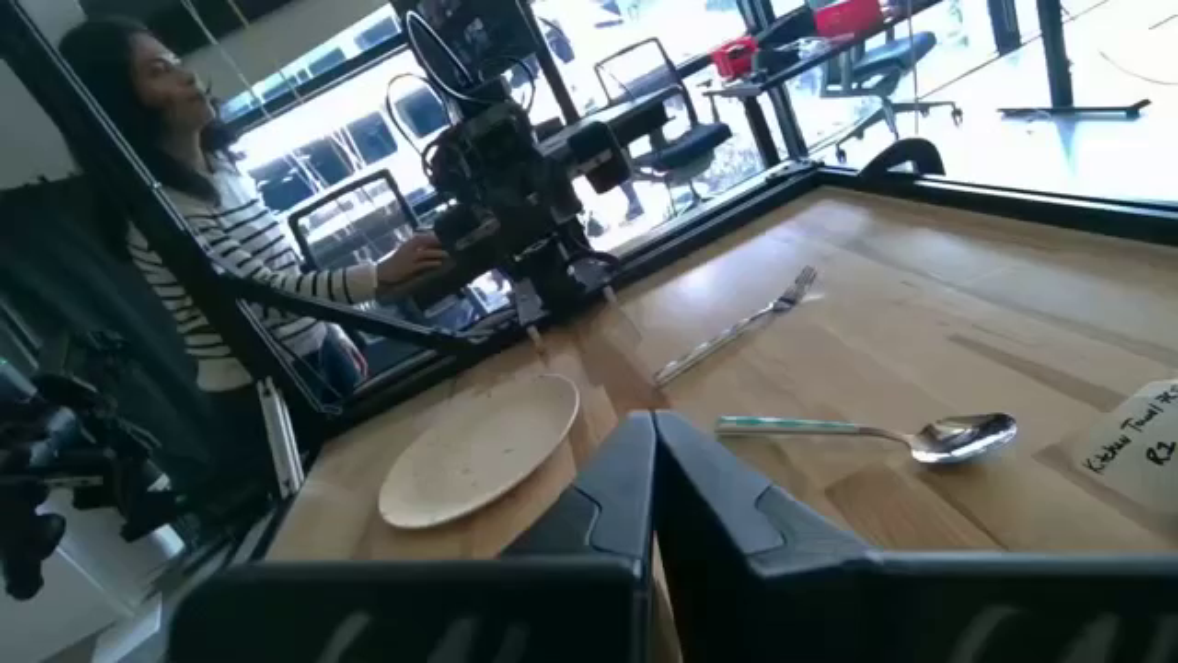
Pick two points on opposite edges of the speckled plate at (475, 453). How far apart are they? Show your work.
Physical size ≈ 20.7 cm
Edges: (382, 513), (575, 385)
Size in pixels = sqrt((575 - 382)^2 + (513 - 385)^2) = 232 px
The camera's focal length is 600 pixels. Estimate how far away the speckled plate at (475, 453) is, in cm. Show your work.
Depth = focal length * physical size / size in pixels = 600 * 20.7 / 232 = 53.5 cm
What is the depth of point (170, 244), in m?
0.666
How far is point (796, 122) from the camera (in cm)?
332.9
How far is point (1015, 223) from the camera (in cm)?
48.0
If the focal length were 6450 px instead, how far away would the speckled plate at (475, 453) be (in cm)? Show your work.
Depth = focal length * physical size / size in pixels = 6450 * 20.7 / 232 = 575.5 cm
